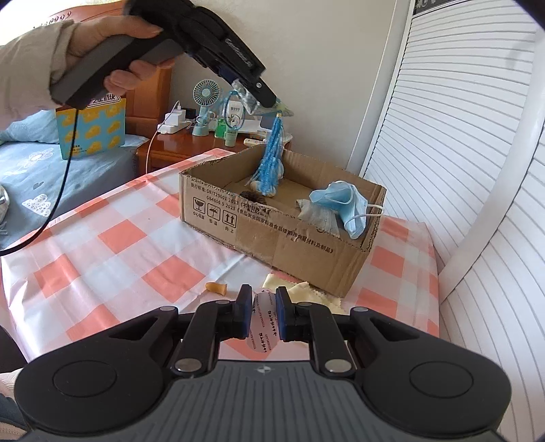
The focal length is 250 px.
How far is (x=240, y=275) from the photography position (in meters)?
0.300

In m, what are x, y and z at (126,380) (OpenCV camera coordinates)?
(-0.032, 0.035, 0.045)

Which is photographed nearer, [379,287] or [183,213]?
[379,287]

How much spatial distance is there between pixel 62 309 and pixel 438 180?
71.4 centimetres

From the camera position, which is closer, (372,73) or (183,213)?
(183,213)

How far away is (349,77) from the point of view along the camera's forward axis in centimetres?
84.9

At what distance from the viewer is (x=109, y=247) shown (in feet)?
0.966

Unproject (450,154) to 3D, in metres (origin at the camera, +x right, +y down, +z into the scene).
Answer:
(0.419, -0.176, 0.437)

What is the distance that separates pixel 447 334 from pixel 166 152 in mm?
824

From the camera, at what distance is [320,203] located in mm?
381

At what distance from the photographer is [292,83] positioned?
2.948 feet

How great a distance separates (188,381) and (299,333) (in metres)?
0.051

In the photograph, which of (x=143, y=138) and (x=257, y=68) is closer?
(x=257, y=68)

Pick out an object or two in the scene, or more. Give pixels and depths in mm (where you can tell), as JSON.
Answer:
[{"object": "light blue face mask", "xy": [344, 203], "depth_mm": 380}, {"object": "clear printed plastic packet", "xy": [263, 327]}, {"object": "box", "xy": [272, 234], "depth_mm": 290}, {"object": "orange-checked tablecloth", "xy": [118, 238], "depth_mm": 309}, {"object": "grey mask", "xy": [317, 215], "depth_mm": 367}, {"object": "bed", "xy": [51, 170], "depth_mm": 559}]

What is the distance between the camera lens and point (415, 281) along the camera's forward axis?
340 millimetres

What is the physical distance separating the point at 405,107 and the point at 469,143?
401mm

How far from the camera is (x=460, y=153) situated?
400 mm

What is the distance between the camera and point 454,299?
1.060 ft
